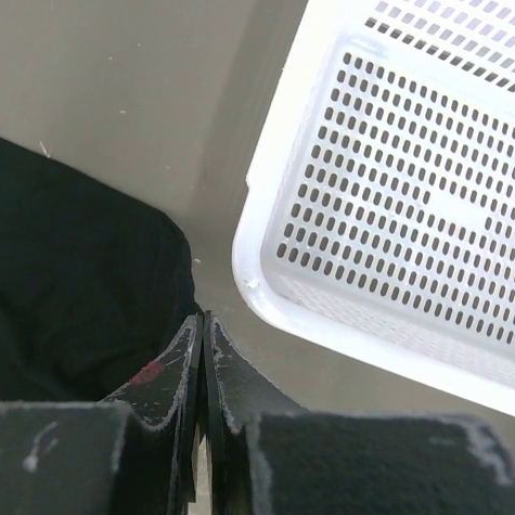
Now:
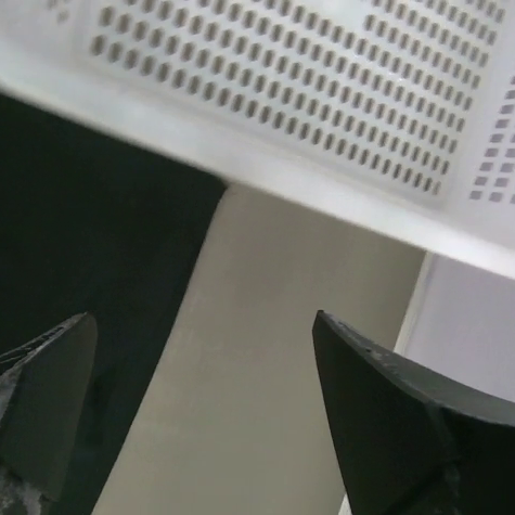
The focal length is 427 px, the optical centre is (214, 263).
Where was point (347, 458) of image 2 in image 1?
on the gripper
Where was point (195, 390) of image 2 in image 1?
out of view
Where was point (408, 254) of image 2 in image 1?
out of view
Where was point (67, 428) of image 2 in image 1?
on the gripper
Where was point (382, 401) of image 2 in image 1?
on the gripper
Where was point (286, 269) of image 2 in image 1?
hidden
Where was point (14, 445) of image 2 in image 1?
on the gripper
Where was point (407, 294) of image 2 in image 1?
out of view
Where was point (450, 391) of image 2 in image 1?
on the gripper
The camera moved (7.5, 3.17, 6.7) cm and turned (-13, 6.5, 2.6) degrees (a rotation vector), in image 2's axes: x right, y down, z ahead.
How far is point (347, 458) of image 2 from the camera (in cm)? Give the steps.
Match in image 1: it moves with the camera, so can't triangulate
Estimated depth ~ 11.3 cm
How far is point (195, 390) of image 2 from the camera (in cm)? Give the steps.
Match in image 1: out of view, so can't triangulate
Estimated depth ~ 29.1 cm
